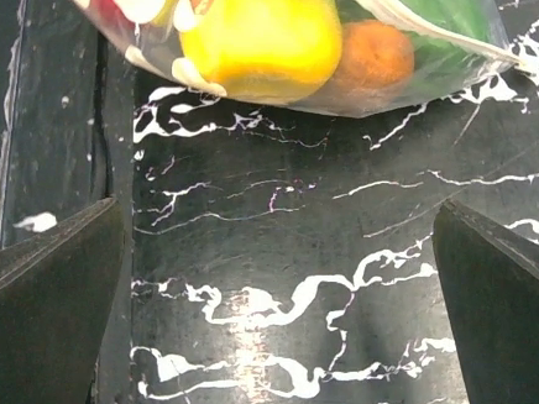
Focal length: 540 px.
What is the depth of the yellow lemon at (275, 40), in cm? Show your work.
True size: about 5.8 cm
Opposite edges: (219, 1), (329, 77)
Apparent size = sqrt((329 - 219)^2 + (77 - 1)^2) = 134 px
Distance from the camera = focal length * true size / apparent size = 540 * 5.8 / 134 = 23.4 cm
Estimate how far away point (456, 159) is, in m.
0.323
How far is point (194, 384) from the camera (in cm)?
30.1
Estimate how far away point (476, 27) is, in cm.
26.5
